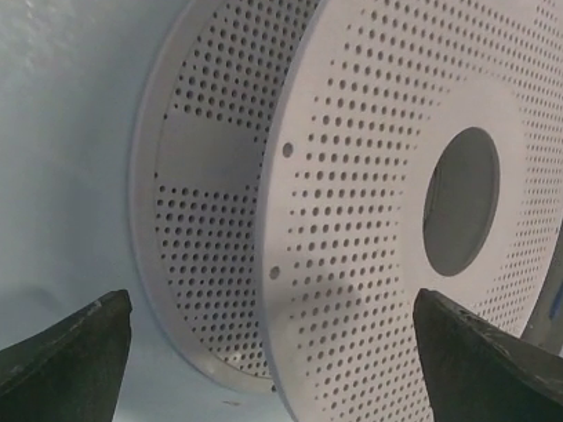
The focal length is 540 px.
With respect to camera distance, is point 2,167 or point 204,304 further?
point 204,304

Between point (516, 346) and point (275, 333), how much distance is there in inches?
2.31

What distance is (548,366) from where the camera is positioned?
9.1 centimetres

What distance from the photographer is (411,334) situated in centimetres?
18.3

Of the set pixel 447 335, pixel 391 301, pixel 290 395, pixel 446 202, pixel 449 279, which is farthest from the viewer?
pixel 446 202

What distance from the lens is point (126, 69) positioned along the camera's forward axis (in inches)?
6.61

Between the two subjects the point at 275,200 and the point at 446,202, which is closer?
the point at 275,200

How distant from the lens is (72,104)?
158 mm

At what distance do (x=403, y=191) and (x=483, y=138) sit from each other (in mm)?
58

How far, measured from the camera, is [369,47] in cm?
14.2

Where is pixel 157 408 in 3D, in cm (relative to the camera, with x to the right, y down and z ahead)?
(-4.6, 7.4, 19.6)

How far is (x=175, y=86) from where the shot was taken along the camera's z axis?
7.12 inches

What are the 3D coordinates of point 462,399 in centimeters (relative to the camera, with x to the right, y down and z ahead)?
(3.8, 3.9, 11.0)

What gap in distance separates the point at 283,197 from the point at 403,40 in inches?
2.35

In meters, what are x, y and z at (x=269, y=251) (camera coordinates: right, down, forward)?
(-0.003, 0.010, 0.130)

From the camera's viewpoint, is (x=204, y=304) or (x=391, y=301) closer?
(x=391, y=301)

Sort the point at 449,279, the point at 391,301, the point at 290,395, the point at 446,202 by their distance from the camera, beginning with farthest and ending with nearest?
the point at 446,202, the point at 449,279, the point at 391,301, the point at 290,395

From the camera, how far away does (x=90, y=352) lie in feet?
0.375

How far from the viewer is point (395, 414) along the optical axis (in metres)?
0.184

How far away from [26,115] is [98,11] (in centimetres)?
3.7

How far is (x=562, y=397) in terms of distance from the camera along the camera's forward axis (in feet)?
0.249

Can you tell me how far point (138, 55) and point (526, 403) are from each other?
0.472 feet
